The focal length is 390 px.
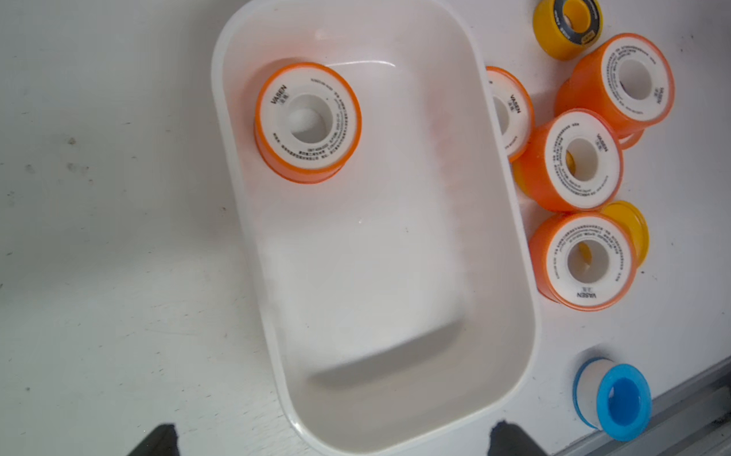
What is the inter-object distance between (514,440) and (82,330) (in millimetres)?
245

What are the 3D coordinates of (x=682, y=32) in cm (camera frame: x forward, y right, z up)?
(39.0, 30.9, 17.9)

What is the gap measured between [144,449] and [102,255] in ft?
0.622

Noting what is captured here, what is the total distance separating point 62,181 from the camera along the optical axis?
8.91 inches

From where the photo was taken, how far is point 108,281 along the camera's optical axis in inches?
9.05

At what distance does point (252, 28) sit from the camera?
0.212 metres

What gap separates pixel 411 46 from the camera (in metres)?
0.276

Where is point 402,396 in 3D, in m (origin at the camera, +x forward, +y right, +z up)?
(0.258, 0.024, -0.105)

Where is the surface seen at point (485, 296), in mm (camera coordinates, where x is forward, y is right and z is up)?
(287, 87, -47)

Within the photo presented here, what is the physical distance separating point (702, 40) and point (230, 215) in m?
0.479

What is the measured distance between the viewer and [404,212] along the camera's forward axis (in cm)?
28.7

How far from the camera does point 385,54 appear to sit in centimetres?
28.4

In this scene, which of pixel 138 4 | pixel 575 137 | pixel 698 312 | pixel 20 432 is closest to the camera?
pixel 20 432

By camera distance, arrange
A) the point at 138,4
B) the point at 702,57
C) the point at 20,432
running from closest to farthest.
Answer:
the point at 20,432 → the point at 138,4 → the point at 702,57

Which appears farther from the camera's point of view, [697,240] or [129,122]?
[697,240]

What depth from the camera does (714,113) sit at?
1.296 feet

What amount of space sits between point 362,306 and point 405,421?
0.075 m

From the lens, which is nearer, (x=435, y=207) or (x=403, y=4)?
(x=403, y=4)

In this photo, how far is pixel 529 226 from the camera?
321 mm

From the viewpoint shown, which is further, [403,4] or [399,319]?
[399,319]

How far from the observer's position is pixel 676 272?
366mm

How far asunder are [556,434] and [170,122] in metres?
0.363

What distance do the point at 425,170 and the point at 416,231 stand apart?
44mm
